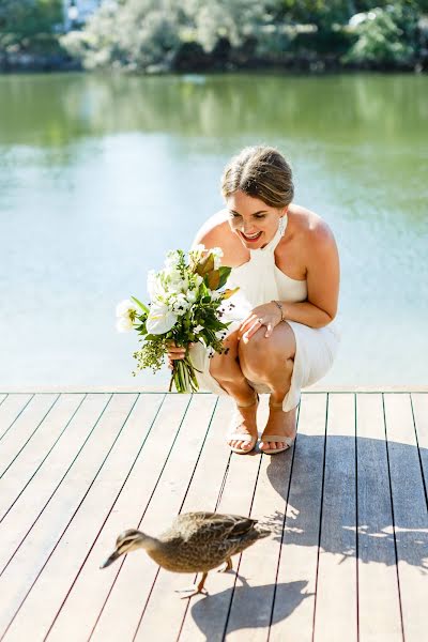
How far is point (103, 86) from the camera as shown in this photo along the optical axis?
25.9 metres

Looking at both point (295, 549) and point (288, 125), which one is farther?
point (288, 125)

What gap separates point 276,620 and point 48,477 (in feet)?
3.71

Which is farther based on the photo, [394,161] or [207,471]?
[394,161]

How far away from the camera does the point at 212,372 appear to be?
330 centimetres

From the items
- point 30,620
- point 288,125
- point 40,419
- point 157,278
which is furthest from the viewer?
point 288,125

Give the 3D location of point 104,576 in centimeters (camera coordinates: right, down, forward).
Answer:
(-30, 70, 268)

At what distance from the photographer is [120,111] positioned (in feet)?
63.1

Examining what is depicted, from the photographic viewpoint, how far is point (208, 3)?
95.3 ft

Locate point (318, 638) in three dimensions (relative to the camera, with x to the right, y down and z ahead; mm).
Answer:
(253, 770, 2359)

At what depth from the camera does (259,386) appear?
11.2 ft

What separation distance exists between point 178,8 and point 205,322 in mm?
29041

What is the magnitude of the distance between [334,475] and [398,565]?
566 millimetres

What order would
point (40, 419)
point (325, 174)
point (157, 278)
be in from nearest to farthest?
point (157, 278) < point (40, 419) < point (325, 174)

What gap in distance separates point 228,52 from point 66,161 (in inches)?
707

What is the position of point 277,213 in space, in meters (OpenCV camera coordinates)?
(0.21, -0.35, 3.16)

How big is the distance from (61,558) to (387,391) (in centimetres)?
162

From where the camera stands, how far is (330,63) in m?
28.8

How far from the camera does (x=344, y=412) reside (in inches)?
145

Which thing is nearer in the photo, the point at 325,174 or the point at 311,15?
the point at 325,174

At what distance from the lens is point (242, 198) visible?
121 inches

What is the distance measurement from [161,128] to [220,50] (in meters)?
14.8

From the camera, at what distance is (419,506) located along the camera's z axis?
9.74 feet
